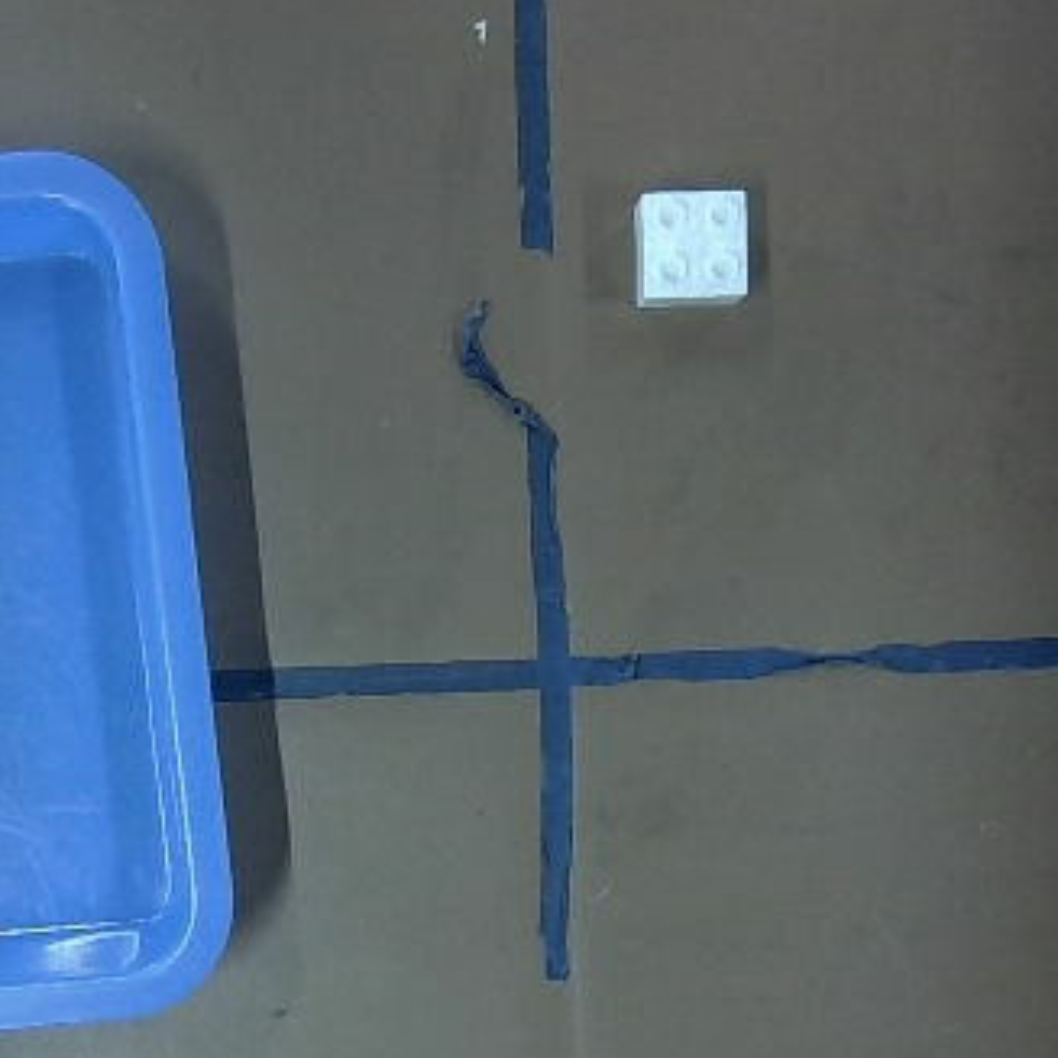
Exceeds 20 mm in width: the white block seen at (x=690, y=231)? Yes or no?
Yes
